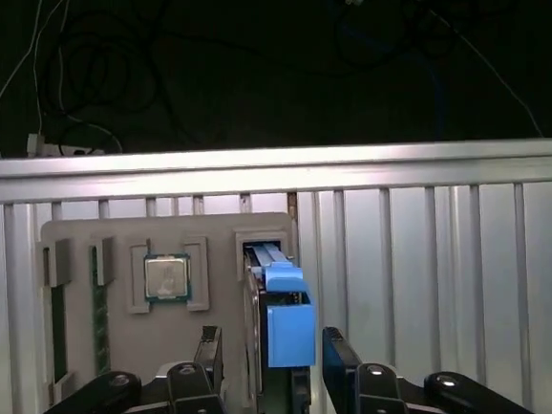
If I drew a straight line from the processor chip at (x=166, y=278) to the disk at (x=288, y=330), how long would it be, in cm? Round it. 16 cm
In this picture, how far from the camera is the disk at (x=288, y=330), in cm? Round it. 16 cm
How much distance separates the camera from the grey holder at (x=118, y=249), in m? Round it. 0.31 m
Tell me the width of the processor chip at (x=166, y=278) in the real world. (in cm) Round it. 4 cm
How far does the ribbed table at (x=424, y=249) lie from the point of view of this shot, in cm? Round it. 32 cm
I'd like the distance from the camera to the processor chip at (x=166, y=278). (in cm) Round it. 30 cm
